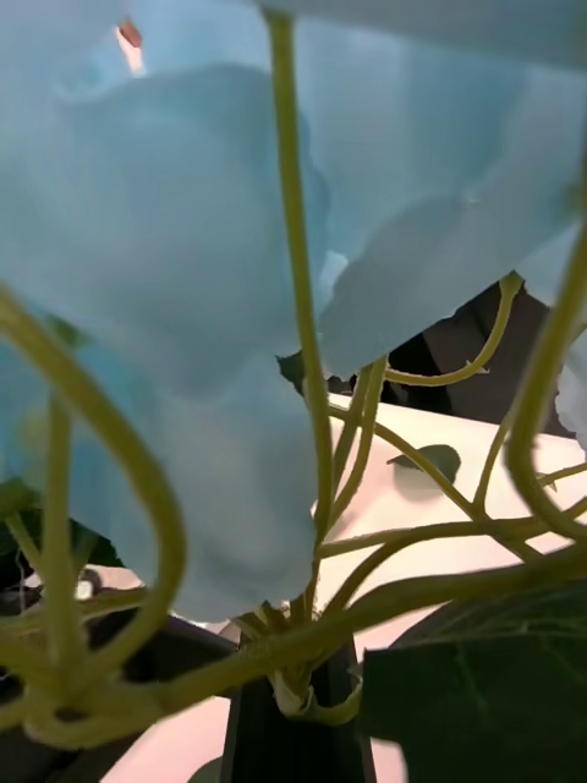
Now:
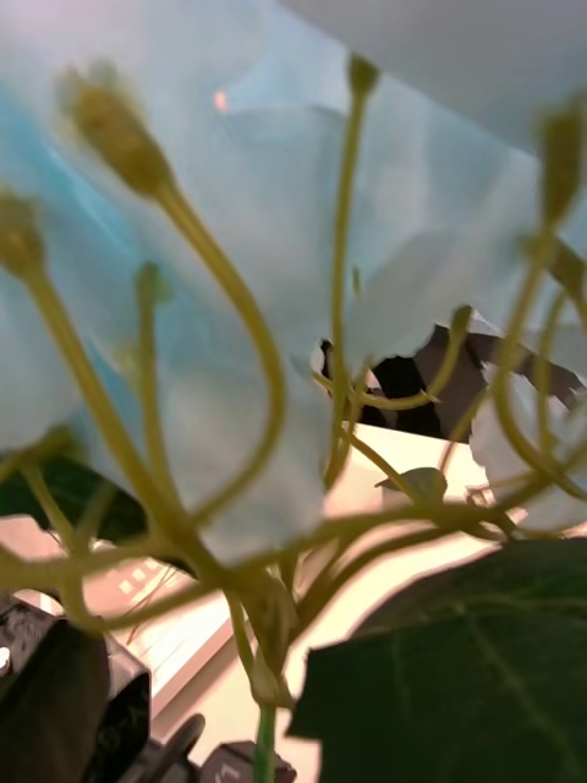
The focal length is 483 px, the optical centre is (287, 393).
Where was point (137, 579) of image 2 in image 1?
hidden
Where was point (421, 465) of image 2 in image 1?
[434, 442]
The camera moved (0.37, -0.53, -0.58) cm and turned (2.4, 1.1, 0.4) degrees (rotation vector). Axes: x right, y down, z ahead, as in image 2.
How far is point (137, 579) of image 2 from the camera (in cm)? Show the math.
Same point in image 1: hidden, so can't triangulate
Depth ≈ 75.3 cm
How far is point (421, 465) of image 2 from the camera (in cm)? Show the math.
Same point in image 1: (434, 442)
Lens distortion: small
Without the rotation = (434, 442) rotated by (-2.4, -1.1, -0.4) degrees = (425, 461)
Parallax in x = 425 - 421 = 4 px, too small to triangulate
Depth ≈ 63.6 cm
